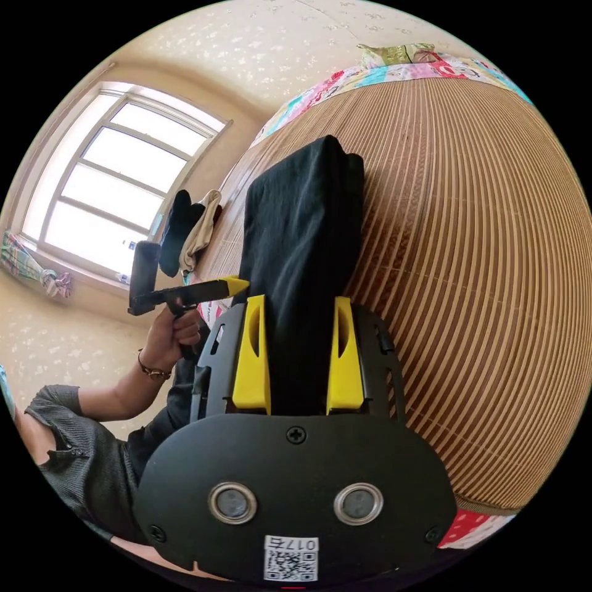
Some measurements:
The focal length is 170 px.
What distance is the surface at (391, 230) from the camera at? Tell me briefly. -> The estimated depth of the surface at (391, 230) from the camera is 6.8 inches.
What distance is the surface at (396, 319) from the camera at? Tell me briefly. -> The estimated depth of the surface at (396, 319) from the camera is 5.9 inches.
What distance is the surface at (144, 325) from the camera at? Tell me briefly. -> The estimated depth of the surface at (144, 325) from the camera is 62.9 inches.
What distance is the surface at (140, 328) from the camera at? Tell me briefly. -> The estimated depth of the surface at (140, 328) from the camera is 61.7 inches.
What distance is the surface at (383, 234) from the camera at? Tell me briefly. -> The estimated depth of the surface at (383, 234) from the camera is 7.1 inches.
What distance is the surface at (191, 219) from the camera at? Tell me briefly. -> The estimated depth of the surface at (191, 219) from the camera is 28.1 inches.
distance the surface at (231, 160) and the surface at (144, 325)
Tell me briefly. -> Between the surface at (231, 160) and the surface at (144, 325), the distance is 85.4 inches.
